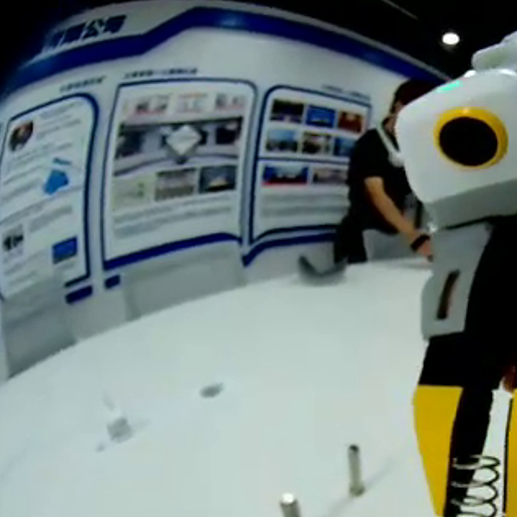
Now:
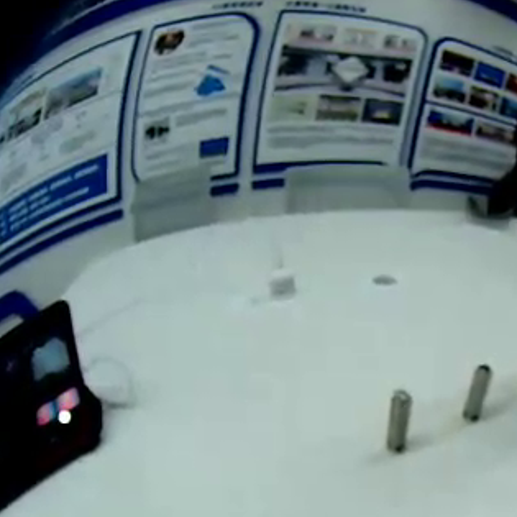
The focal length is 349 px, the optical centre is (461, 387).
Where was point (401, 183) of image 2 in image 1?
[237, 257]
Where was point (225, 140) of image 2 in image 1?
[74, 240]
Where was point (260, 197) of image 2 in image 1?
[113, 296]
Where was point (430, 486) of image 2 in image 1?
out of view
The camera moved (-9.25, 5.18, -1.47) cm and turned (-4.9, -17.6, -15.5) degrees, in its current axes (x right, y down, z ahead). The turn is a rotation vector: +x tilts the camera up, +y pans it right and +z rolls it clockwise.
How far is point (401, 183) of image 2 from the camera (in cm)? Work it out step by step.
Same point in image 1: (237, 257)
Lens distortion: too large to triangulate
Depth by eye ≈ 101.1 cm
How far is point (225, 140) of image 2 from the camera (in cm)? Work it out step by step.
Same point in image 1: (74, 240)
Lens distortion: too large to triangulate
Depth by eye ≈ 119.2 cm
